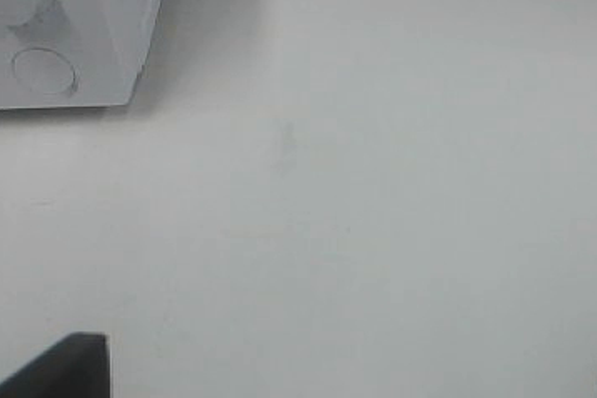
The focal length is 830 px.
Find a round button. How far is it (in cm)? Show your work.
Location: (42, 70)
Edges: (14, 71), (74, 71)
Size in pixels = 74 - 14 = 60 px
Actual size ~ 3.5 cm
Distance = focal length * actual size / size in pixels = 830 * 3.5 / 60 = 48.4 cm
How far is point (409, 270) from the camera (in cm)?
44.5
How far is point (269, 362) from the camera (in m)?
0.407
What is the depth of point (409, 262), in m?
0.448
